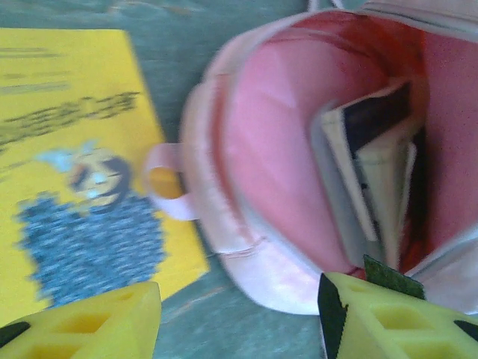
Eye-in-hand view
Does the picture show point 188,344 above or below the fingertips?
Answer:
In the picture, point 188,344 is below the fingertips.
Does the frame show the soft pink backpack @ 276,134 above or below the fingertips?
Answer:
In the frame, the soft pink backpack @ 276,134 is above the fingertips.
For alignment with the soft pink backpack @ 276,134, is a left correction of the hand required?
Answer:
No
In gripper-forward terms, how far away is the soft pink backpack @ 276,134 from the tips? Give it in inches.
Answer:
8.7 inches more.
